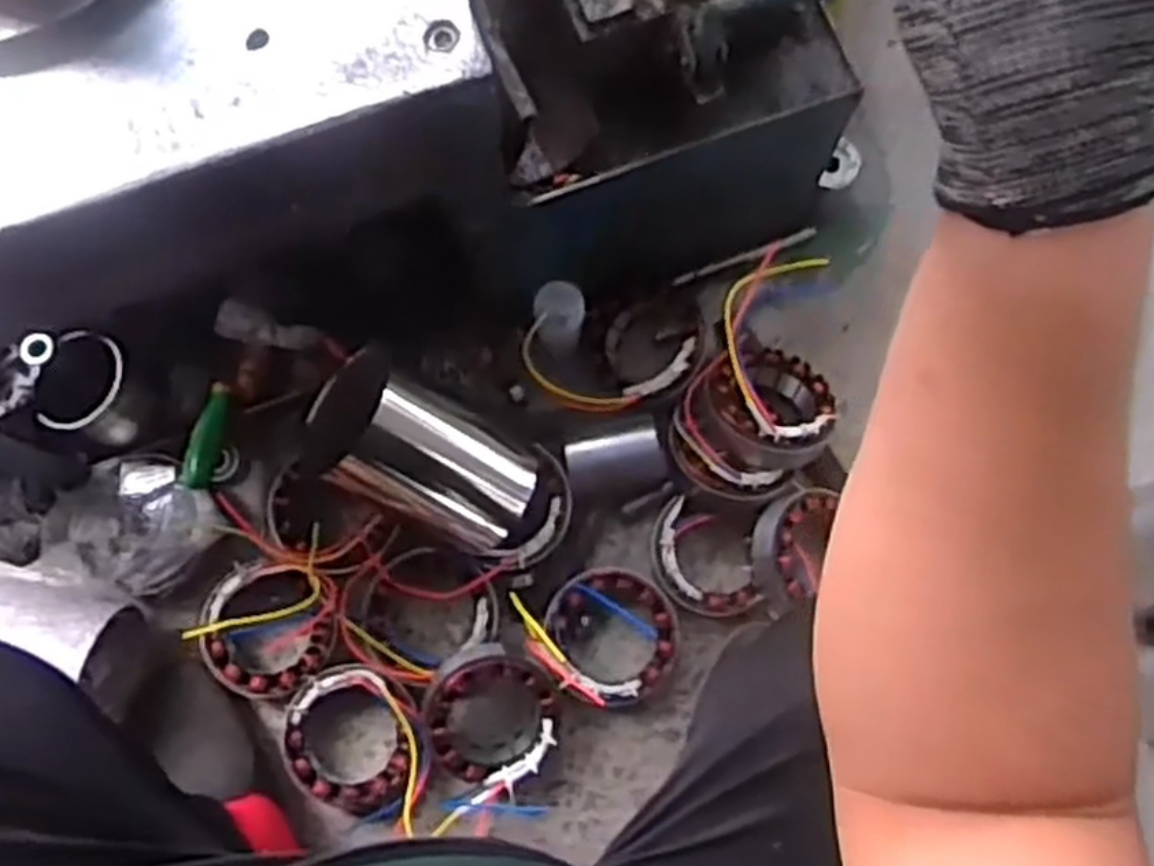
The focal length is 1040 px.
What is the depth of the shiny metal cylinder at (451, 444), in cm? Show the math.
Opposite edges: (315, 397), (569, 522)
Physical span ≈ 24.3 cm
Span in the image = √((569 − 315)² + (522 − 397)²) = 283 px
Depth = focal length × physical span ÷ span in the image = 1040 × 24.3 ÷ 283 = 89.3 cm
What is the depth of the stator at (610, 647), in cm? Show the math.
Opposite edges: (526, 637), (679, 637)
Physical span ≈ 13.3 cm
Span in the image = 679 − 526 = 153 px
Depth = focal length × physical span ÷ span in the image = 1040 × 13.3 ÷ 153 = 90.4 cm
